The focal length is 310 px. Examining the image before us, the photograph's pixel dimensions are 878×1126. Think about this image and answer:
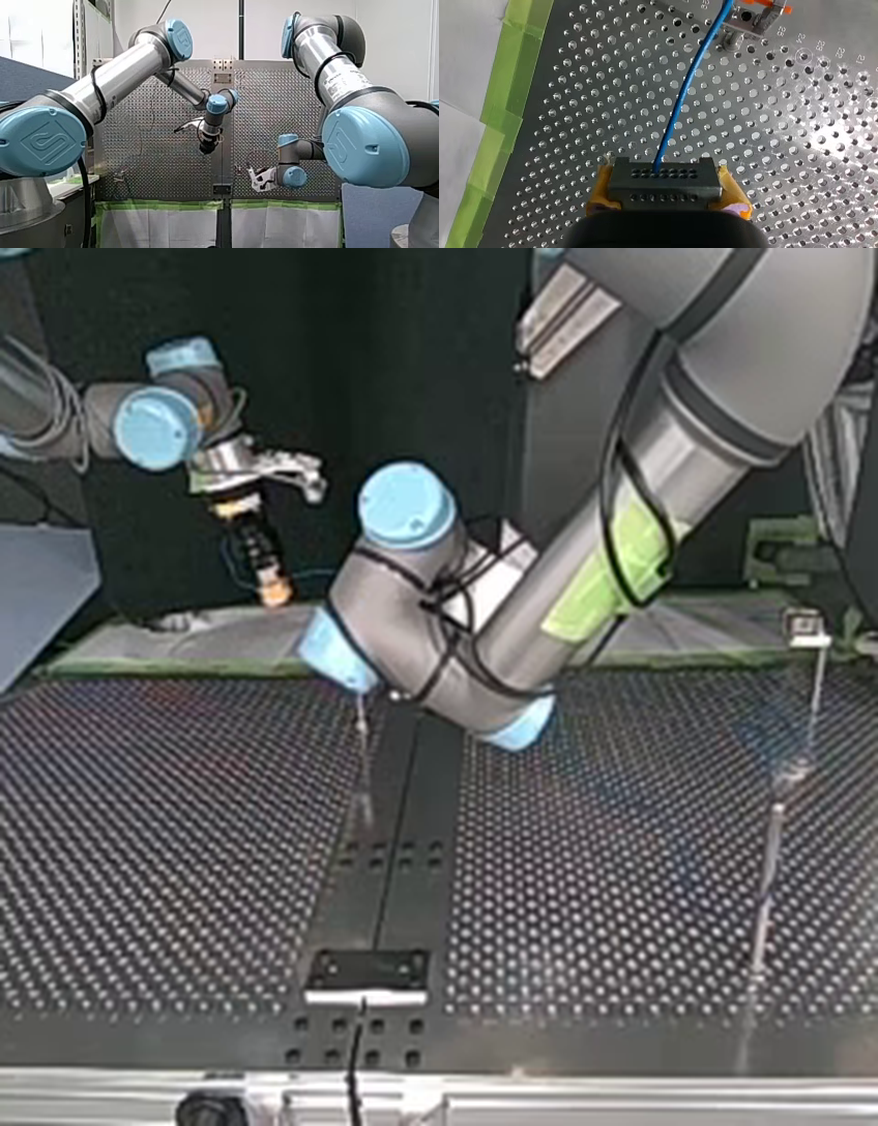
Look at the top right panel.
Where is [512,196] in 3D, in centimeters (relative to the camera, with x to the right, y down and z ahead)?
(-18.0, 7.9, 38.4)

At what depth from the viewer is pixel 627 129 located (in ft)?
1.143

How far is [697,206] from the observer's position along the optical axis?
12.0cm

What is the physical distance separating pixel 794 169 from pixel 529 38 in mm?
321

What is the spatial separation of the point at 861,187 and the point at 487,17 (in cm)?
44.4

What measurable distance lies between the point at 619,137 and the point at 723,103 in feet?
0.393

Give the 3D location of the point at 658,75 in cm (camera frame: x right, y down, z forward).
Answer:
(-0.2, -6.2, 33.3)

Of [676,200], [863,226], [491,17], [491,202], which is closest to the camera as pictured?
[676,200]

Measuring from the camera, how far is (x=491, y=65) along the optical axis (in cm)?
36.1

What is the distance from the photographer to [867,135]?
0.312 metres

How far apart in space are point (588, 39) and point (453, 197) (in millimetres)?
269

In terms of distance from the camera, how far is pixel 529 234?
0.388 m

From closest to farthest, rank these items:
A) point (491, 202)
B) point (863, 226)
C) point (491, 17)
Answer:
point (863, 226) → point (491, 17) → point (491, 202)

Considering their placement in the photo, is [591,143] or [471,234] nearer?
[591,143]

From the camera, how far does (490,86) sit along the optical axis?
0.365 meters

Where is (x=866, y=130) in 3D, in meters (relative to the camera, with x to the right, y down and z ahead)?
(0.205, -0.002, 0.311)

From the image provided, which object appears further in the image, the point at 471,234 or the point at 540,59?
the point at 471,234

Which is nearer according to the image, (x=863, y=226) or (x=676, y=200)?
(x=676, y=200)

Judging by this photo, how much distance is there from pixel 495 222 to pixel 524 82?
18.2 cm

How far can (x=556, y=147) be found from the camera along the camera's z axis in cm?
36.4

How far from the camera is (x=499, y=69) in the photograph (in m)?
0.360

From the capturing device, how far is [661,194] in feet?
0.389

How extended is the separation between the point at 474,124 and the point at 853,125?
421 mm
